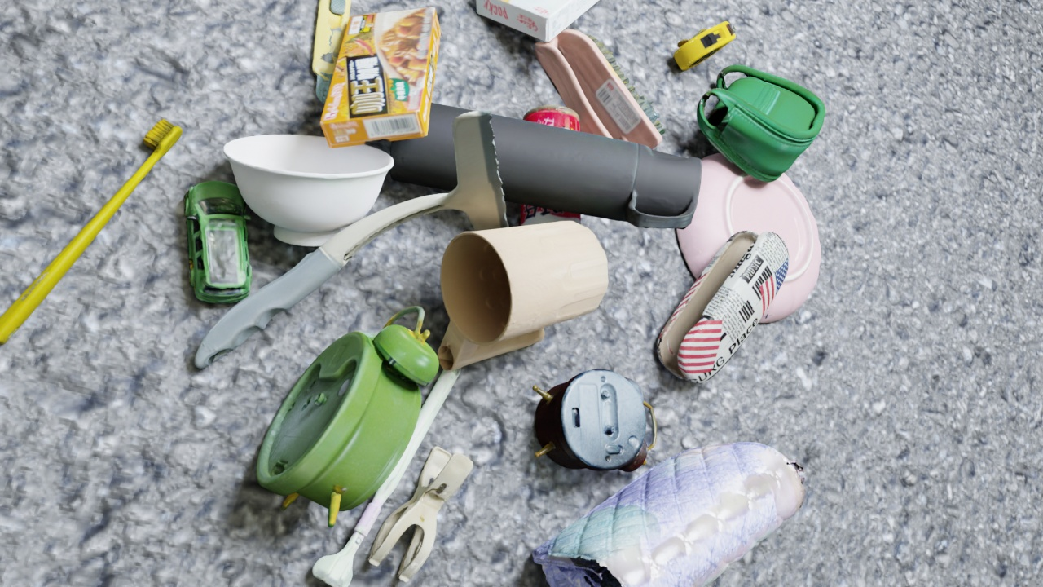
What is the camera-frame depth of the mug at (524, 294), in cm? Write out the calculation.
Edge pixels: (440, 288), (607, 288)
True size across the line of sight ≈ 13.0 cm
Size in pixels = 607 − 440 = 167 px
Focal length ≈ 750 px
Distance from the camera = focal length × true size / size in pixels = 750 × 13.0 / 167 = 58.4 cm
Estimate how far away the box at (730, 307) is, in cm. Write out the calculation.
Edge pixels: (777, 234), (672, 373)
True size across the line of sight ≈ 16.2 cm
Size in pixels = √((777 − 672)² + (373 − 234)²) = 174 px
Distance from the camera = focal length × true size / size in pixels = 750 × 16.2 / 174 = 69.8 cm
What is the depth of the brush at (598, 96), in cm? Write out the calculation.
Edge pixels: (564, 30), (653, 148)
True size across the line of sight ≈ 14.2 cm
Size in pixels = √((653 − 564)² + (148 − 30)²) = 148 px
Distance from the camera = focal length × true size / size in pixels = 750 × 14.2 / 148 = 72.0 cm
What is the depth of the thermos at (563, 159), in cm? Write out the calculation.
Edge pixels: (389, 143), (697, 202)
True size across the line of sight ≈ 25.0 cm
Size in pixels = √((697 − 389)² + (202 − 143)²) = 314 px
Distance from the camera = focal length × true size / size in pixels = 750 × 25.0 / 314 = 59.7 cm
